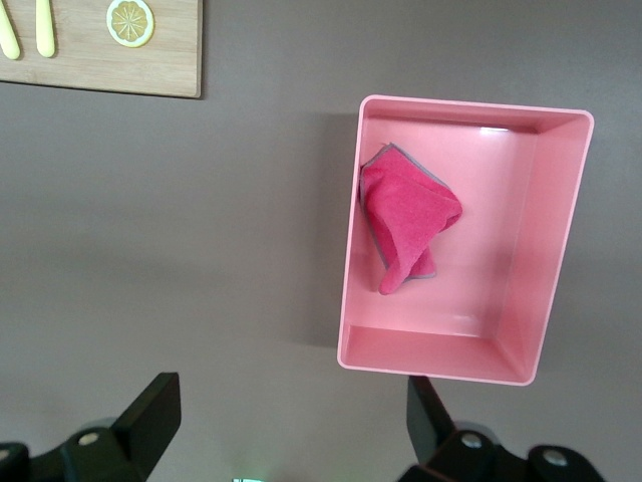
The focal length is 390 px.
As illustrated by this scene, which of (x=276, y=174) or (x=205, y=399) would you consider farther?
(x=205, y=399)

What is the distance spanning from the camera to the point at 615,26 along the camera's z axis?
0.457m

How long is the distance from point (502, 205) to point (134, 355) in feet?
1.946

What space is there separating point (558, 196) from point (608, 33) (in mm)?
208

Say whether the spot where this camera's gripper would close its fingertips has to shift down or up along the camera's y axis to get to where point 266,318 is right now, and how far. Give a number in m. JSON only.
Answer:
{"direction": "down", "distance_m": 0.054}

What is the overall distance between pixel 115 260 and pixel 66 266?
81 mm

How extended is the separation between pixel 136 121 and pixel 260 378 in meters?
0.416

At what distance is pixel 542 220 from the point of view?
0.474m

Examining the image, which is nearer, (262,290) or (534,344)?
(534,344)

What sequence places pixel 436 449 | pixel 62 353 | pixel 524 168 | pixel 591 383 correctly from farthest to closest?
pixel 62 353 → pixel 591 383 → pixel 524 168 → pixel 436 449

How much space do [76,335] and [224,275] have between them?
0.884 ft

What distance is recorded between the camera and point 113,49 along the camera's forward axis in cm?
49.6

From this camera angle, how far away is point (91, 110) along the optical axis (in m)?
0.525

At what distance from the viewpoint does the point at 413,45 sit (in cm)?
47.8

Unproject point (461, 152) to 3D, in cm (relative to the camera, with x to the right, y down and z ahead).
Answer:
(18.0, -11.8, 50.4)

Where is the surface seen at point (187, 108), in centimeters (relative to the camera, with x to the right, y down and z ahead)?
(-18.2, -17.8, 51.5)

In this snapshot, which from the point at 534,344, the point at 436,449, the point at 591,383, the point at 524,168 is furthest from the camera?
the point at 591,383

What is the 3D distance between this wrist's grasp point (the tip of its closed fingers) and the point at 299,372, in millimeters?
458

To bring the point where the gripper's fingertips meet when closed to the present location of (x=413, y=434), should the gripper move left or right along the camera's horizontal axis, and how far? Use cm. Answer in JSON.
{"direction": "right", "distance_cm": 4.3}

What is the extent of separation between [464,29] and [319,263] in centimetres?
35.1

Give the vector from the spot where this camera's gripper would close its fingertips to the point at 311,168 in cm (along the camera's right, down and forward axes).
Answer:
(-0.5, -16.0, 36.0)

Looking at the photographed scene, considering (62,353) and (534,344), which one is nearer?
(534,344)

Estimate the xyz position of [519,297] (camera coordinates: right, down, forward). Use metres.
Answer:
(0.261, 0.074, 0.515)

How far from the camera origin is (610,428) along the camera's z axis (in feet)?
1.913

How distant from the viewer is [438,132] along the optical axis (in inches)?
19.65

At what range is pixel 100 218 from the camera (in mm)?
562

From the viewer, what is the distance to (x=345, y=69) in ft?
1.610
